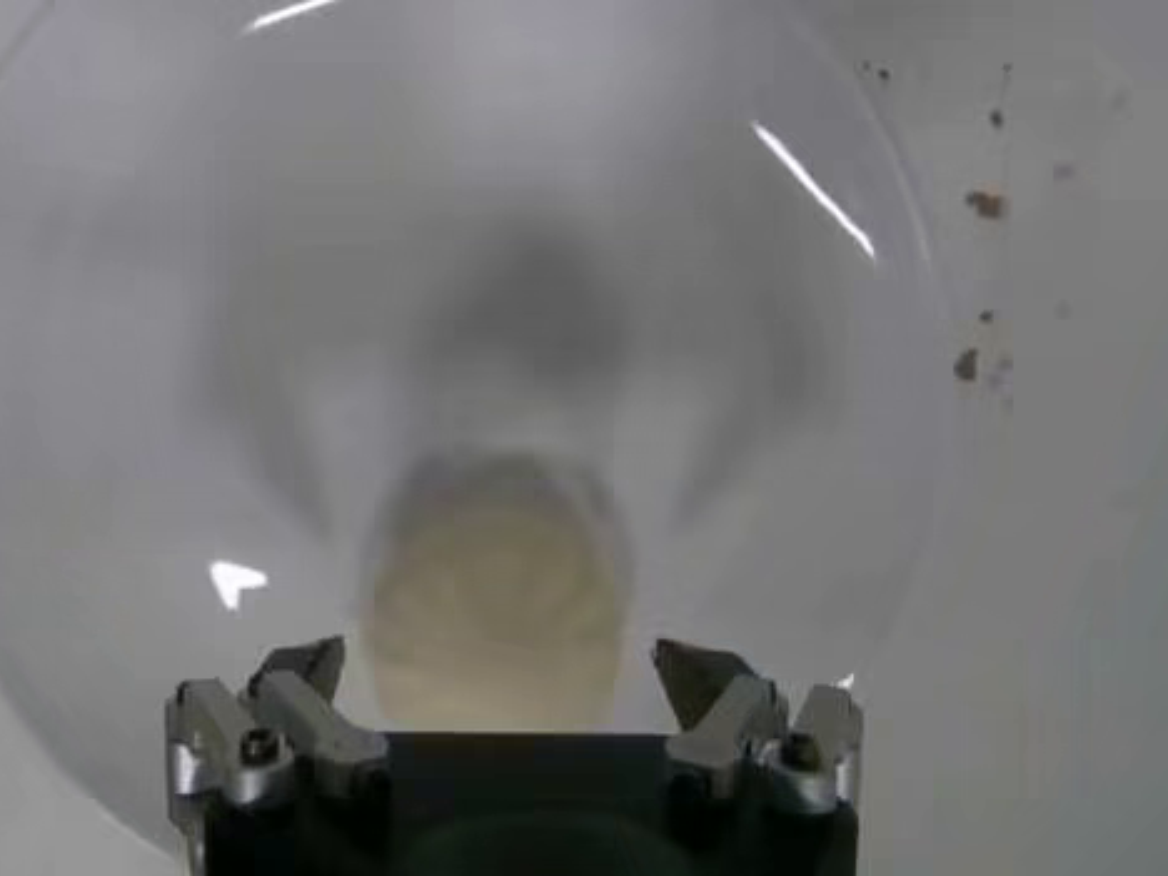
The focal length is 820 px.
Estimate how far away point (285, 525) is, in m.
0.260
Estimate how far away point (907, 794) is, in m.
0.296
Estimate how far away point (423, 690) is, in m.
0.263
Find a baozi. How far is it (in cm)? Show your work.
Position in the image: (495, 600)
Edges: (373, 591), (627, 591)
Apparent size = 627 - 373 = 254 px
True size ≈ 8.5 cm
Depth = focal length · true size / apparent size = 820 · 8.5 / 254 = 27.4 cm
